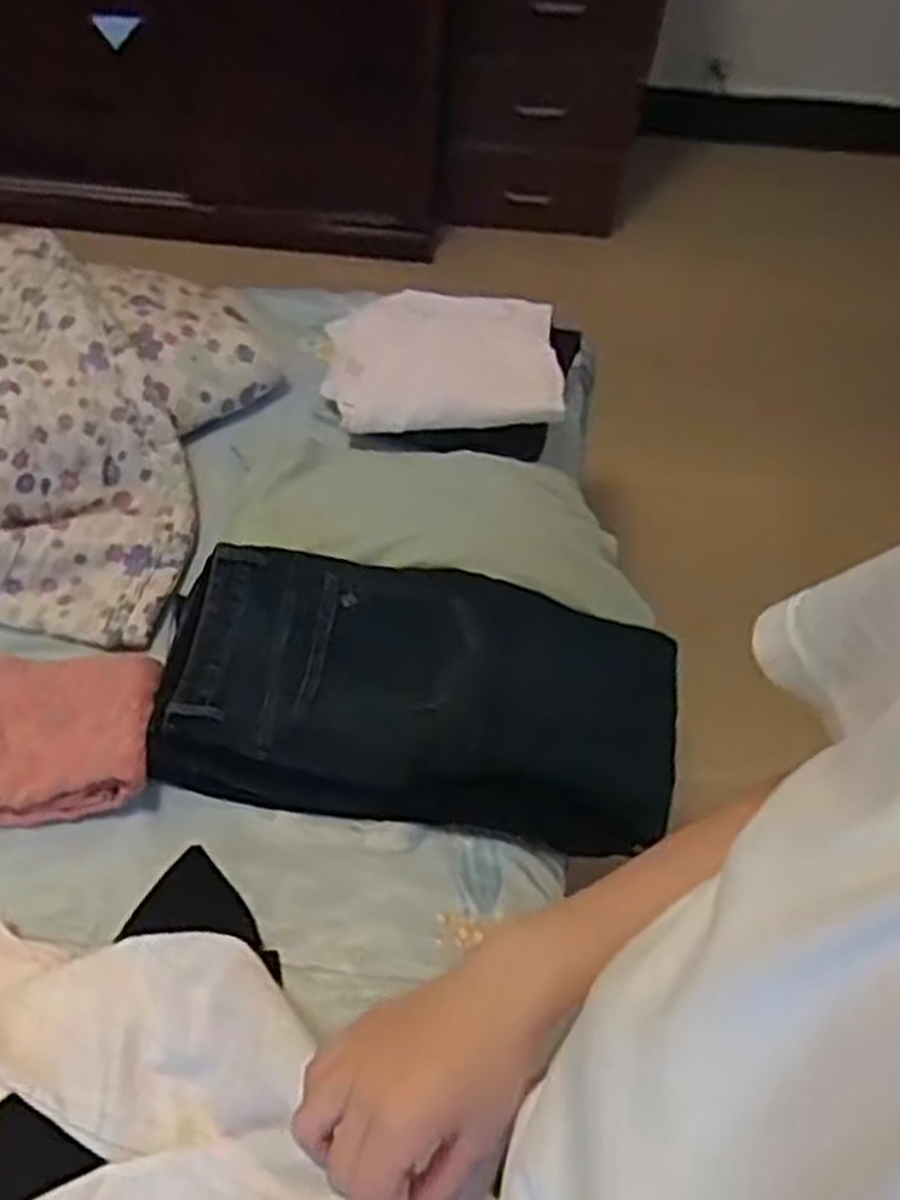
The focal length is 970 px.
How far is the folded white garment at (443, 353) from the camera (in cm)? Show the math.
Endpoints: (320, 390), (563, 373)
Actual size ≈ 29.5 cm
Size in pixels = sqrt((563 - 320)^2 + (390 - 373)^2) = 244 px
Distance = focal length * actual size / size in pixels = 970 * 29.5 / 244 = 117.3 cm
